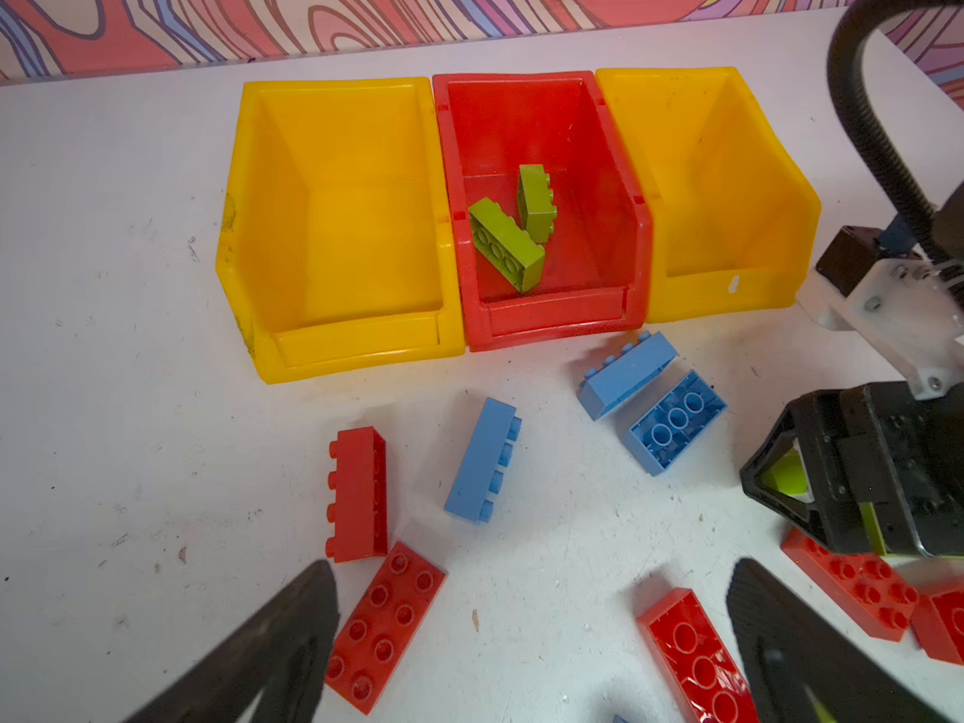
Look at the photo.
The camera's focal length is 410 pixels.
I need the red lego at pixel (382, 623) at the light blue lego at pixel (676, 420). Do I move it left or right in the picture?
Right.
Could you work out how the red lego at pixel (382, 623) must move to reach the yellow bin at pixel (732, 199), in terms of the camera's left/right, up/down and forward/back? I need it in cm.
24.0 cm right / 24.6 cm up / 13.1 cm forward.
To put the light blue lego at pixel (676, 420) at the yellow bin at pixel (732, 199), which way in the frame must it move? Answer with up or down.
Up.
